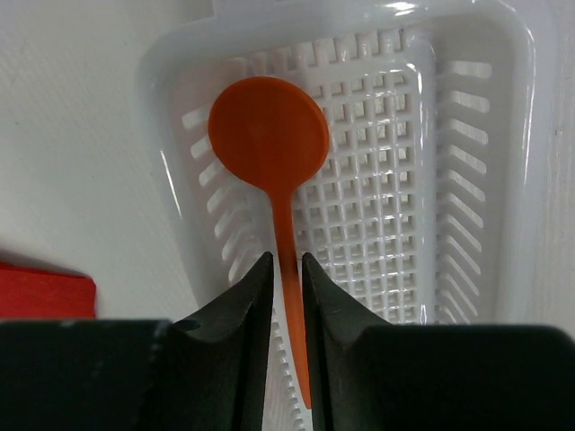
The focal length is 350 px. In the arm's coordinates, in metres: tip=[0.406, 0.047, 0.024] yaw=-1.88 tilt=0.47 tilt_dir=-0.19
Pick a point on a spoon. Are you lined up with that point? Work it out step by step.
Spoon: at (268, 132)
Going straight down, the gripper lands at: (288, 257)
Offset right in the picture ≈ -0.006 m
Offset up in the picture ≈ 0.054 m
Picture right, in the arm's axes = (cos(yaw), sin(yaw)) = (cos(-1.88), sin(-1.88)) = (-0.304, -0.953)
Picture up, in the arm's axes = (-sin(yaw), cos(yaw)) = (0.953, -0.304)
Move = offset right × picture right + offset up × picture up = -0.006 × (-0.304, -0.953) + 0.054 × (0.953, -0.304) = (0.053, -0.011) m
New position = tip + move = (0.406, 0.047) + (0.053, -0.011) = (0.459, 0.036) m
Length of the move = √(0.053² + (-0.011)²) = 0.054 m
Lined up (within 0.02 m)? 0.054 ≥ 0.02, so no
